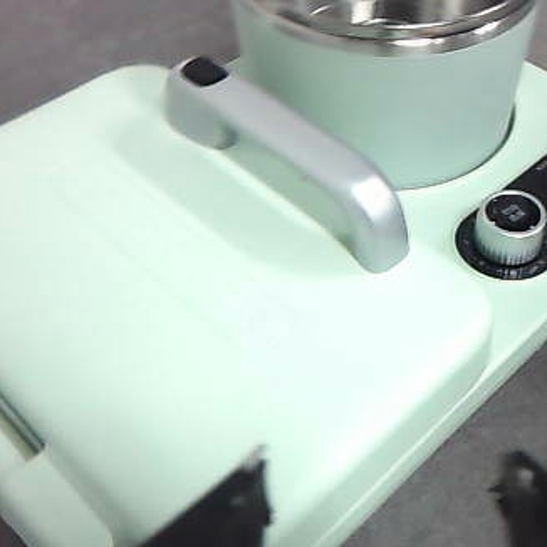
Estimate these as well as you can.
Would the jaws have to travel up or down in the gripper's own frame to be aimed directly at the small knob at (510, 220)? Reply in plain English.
It's down in the gripper's frame.
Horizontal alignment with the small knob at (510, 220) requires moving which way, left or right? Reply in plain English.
It's right for the small knob at (510, 220).
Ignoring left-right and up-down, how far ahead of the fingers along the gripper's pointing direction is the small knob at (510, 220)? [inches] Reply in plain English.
About 9.7 inches, forward only.
